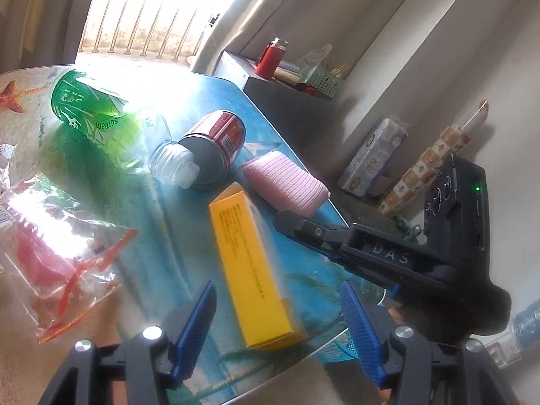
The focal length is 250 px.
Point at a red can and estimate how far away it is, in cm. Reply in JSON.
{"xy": [217, 141], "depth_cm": 23.4}
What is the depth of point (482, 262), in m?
0.118
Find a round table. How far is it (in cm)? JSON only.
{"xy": [180, 216], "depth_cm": 23.7}
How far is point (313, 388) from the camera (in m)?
0.205
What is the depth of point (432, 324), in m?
0.128
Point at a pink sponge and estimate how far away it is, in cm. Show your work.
Position in the image: (286, 187)
Endpoints: (252, 160), (316, 210)
Size in pixels = √((316 - 252)² + (210 - 160)²) = 81 px
Actual size ≈ 10.4 cm
Distance from the camera = focal length · actual size / size in pixels = 250 · 10.4 / 81 = 32.1 cm
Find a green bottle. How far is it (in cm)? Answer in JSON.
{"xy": [93, 112], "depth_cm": 18.5}
